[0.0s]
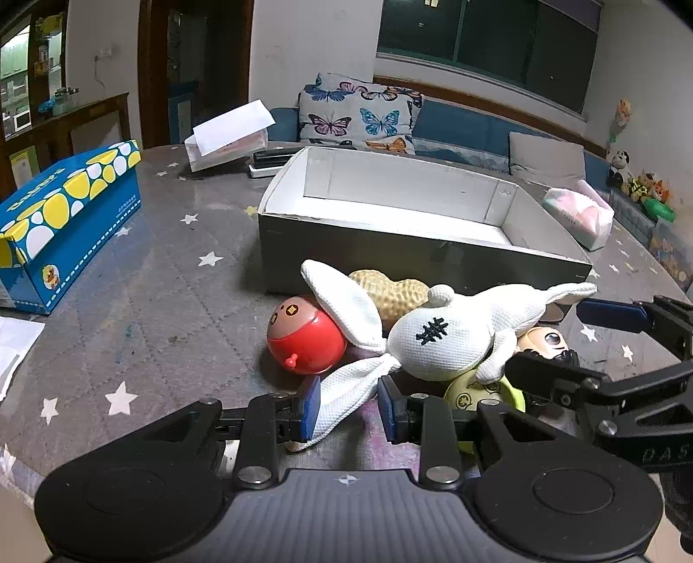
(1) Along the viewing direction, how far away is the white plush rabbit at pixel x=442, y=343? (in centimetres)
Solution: 16.8 centimeters
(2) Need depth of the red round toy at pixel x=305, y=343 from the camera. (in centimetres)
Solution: 17.5 centimeters
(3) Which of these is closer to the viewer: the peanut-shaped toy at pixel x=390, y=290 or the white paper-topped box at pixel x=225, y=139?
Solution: the peanut-shaped toy
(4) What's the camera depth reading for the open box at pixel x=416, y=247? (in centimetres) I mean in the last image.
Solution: 22.3 centimeters
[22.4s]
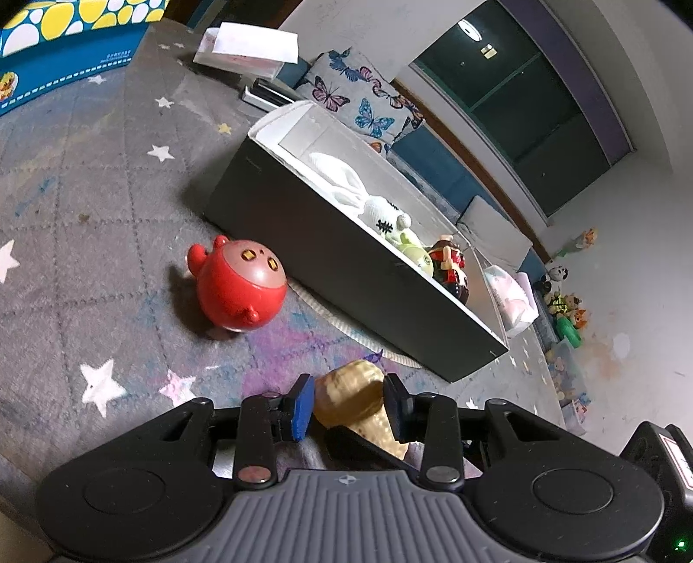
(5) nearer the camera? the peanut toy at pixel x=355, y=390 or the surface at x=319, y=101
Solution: the peanut toy at pixel x=355, y=390
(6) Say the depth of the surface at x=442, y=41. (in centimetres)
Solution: 183.9 centimeters
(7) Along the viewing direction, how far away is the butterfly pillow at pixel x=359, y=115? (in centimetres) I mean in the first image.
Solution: 146.9 centimeters
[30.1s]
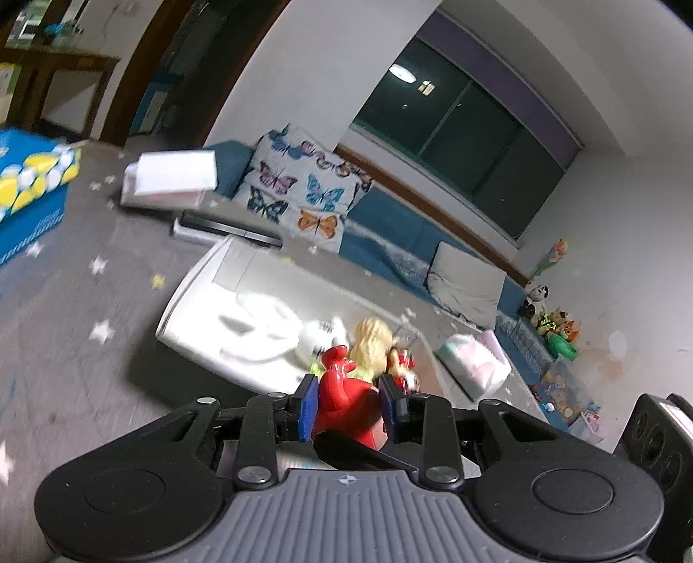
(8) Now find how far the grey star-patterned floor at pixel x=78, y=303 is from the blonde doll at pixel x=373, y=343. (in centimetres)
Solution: 31.3 centimeters
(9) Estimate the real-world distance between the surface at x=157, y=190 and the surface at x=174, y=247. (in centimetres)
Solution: 8.7 centimeters
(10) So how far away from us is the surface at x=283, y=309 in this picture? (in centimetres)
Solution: 33.7 centimeters
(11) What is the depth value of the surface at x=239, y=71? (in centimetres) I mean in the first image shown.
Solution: 158.9 centimeters
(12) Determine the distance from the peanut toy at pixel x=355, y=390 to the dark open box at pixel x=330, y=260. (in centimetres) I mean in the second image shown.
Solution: 9.6 centimeters
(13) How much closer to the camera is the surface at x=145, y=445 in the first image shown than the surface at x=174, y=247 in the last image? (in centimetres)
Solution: 32.6 centimeters
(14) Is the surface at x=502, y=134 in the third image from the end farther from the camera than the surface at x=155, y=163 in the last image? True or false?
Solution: true
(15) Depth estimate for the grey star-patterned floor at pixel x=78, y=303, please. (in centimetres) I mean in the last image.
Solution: 22.7 centimeters
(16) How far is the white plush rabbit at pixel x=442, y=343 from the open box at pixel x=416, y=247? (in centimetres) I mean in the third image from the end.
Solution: 8.2 centimeters
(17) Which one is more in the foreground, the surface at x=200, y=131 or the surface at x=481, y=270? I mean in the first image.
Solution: the surface at x=481, y=270
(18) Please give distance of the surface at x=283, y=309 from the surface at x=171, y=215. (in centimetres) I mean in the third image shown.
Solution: 27.7 centimeters
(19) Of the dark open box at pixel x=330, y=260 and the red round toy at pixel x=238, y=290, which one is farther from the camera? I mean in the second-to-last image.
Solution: the dark open box
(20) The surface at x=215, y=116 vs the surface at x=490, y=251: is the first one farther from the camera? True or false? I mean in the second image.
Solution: false
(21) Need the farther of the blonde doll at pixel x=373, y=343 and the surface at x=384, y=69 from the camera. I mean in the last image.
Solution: the surface at x=384, y=69
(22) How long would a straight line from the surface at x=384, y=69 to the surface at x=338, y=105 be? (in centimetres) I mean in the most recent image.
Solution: 39.1 centimeters
